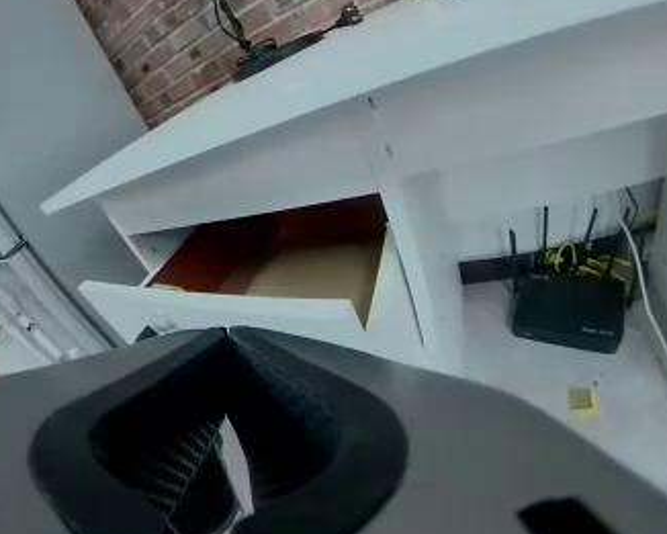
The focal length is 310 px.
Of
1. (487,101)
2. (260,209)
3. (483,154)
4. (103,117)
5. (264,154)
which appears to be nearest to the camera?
(487,101)

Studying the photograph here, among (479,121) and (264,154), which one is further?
(264,154)

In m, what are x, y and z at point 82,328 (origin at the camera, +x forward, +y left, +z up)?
(0.548, 0.522, -0.170)

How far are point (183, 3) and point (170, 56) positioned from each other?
0.506 feet

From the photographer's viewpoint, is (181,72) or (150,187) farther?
(181,72)

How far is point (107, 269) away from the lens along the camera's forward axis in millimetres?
614

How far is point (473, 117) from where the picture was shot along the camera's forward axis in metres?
0.150

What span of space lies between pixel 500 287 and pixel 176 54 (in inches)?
41.94

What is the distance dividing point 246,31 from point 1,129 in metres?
0.606

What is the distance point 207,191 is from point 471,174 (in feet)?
1.897

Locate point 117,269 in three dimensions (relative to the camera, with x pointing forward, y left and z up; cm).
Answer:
(64.0, 51.0, -3.2)

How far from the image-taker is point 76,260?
0.539m

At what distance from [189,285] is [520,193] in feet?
2.157

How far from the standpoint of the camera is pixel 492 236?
0.753 metres

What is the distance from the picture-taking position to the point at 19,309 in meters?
0.717

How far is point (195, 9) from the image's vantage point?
1.676 feet

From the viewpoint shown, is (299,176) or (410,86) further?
(299,176)

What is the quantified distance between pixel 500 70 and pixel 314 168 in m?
0.118

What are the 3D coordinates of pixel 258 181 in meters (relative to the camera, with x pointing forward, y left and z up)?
(0.208, 0.051, 0.059)

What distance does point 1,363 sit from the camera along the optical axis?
127.6 centimetres

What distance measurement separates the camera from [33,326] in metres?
0.759

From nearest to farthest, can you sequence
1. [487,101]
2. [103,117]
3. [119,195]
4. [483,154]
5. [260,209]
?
[487,101]
[483,154]
[260,209]
[119,195]
[103,117]

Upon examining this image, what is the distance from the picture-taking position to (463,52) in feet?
0.265
